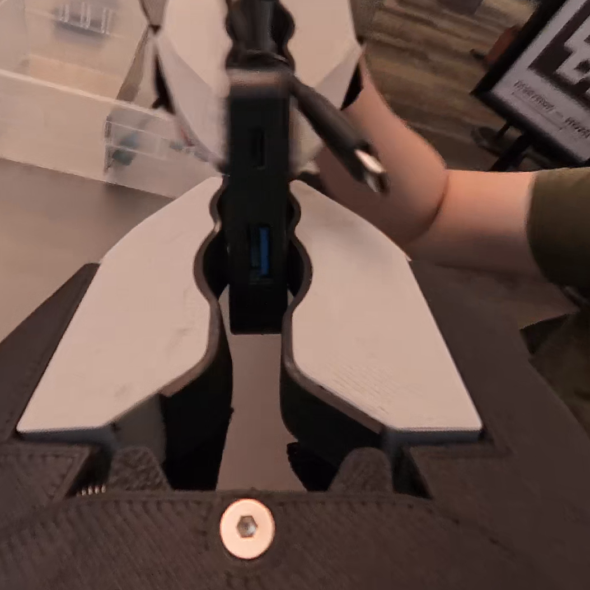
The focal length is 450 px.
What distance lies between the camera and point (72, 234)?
1.202 feet

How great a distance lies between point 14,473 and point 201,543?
0.028 m

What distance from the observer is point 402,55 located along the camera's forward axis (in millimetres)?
2708

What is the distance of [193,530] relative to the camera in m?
0.055

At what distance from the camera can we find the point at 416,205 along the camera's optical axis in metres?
0.418

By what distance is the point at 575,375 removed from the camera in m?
0.425

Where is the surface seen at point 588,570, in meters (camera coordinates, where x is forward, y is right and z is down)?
(0.059, 0.032, 0.029)

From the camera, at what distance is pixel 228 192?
0.308 ft

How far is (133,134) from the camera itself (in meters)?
0.351

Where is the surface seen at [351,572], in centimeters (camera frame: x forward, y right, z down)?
(5.3, 0.5, 2.7)

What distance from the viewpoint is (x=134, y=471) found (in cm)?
6.2

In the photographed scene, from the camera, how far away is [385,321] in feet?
0.276

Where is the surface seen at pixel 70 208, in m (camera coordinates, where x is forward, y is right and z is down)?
(0.379, -0.201, -0.080)
